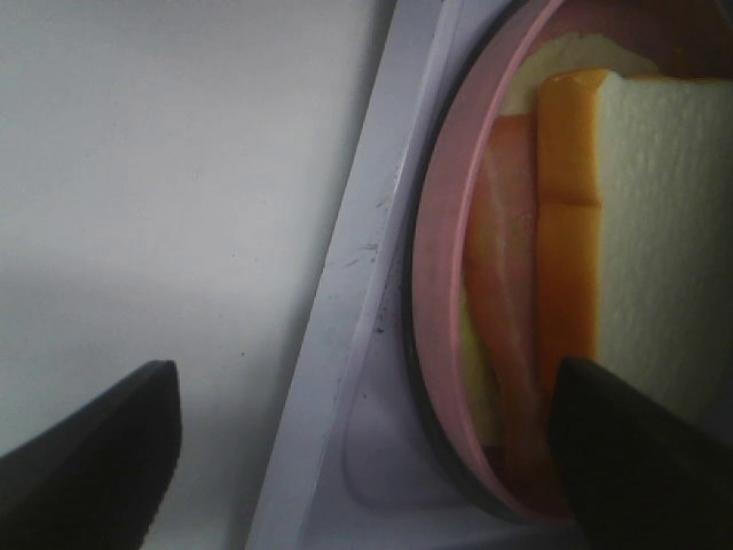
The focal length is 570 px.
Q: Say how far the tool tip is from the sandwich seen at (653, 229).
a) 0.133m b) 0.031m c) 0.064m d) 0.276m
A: a
